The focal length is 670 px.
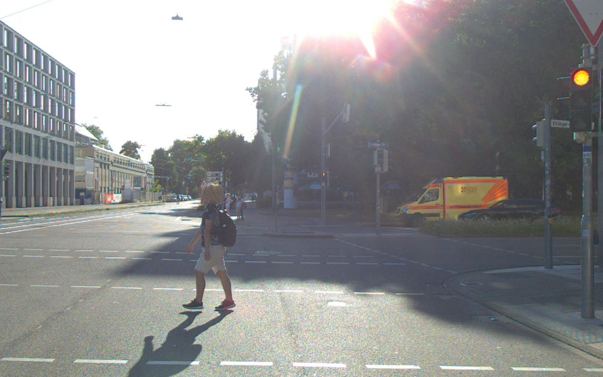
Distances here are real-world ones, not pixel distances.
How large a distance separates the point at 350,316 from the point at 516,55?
37.1 meters

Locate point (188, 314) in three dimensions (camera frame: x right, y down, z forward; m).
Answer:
(-1.52, 1.62, 8.88)

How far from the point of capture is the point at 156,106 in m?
55.5

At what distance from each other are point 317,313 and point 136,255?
892 centimetres

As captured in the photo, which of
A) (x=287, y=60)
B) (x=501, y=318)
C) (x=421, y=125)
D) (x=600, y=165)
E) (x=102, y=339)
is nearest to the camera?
(x=102, y=339)

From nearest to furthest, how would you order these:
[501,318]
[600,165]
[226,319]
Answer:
1. [226,319]
2. [501,318]
3. [600,165]

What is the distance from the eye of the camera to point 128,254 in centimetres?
1724

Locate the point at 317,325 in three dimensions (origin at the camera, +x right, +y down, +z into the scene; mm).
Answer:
(207, 1678, 8555)

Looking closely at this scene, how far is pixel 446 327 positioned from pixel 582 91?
3.40 meters

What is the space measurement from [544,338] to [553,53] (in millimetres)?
39719

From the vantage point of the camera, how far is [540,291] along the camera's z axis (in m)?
11.2

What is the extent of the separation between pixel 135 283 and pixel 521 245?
1377cm

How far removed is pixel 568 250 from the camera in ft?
65.2

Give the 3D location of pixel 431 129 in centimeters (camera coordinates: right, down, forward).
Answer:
(833, -361, 4318)

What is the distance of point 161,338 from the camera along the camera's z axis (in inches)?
290

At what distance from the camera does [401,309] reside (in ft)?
32.4

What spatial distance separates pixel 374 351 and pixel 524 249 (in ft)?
47.4

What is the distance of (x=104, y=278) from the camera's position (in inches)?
491

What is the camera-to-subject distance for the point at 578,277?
12789 mm

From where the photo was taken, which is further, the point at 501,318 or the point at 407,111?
the point at 407,111

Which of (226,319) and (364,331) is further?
(226,319)

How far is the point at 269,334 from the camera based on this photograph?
771cm

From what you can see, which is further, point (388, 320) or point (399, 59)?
point (399, 59)
